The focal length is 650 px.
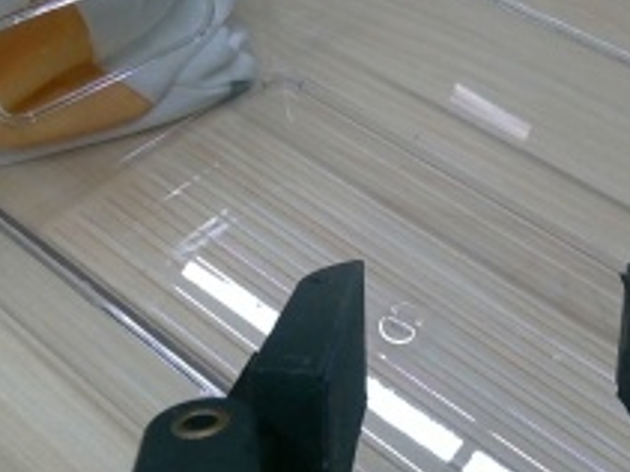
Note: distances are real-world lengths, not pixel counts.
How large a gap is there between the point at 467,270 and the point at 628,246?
67mm

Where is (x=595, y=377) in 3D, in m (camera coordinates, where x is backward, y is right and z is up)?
(-0.198, 0.091, -0.046)

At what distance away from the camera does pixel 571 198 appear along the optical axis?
0.253m

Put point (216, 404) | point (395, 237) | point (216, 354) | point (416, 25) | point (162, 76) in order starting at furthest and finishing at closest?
point (416, 25) > point (162, 76) > point (395, 237) > point (216, 354) > point (216, 404)

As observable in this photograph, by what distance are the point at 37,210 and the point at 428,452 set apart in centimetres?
16.4

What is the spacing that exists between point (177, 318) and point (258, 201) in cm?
5.7

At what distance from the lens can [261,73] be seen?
0.311m

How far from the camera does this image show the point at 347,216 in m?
0.249

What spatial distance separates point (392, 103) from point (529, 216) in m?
0.086

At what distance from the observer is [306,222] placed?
9.75 inches

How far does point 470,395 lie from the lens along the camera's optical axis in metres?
0.196

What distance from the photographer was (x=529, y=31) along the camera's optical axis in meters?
0.338

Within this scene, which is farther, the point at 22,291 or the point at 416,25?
the point at 416,25

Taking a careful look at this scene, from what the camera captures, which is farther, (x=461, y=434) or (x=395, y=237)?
(x=395, y=237)

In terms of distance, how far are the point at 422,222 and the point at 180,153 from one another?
0.100m

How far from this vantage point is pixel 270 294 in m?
0.225

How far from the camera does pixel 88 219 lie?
250 millimetres

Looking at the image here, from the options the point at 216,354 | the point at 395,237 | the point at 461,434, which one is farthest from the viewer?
the point at 395,237

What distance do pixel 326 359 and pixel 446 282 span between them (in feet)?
0.524

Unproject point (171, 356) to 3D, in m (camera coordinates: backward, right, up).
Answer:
(-0.210, -0.043, -0.038)

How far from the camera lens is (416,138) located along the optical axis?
0.917 feet

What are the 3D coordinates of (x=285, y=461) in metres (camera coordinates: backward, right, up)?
(-0.074, -0.003, -0.025)
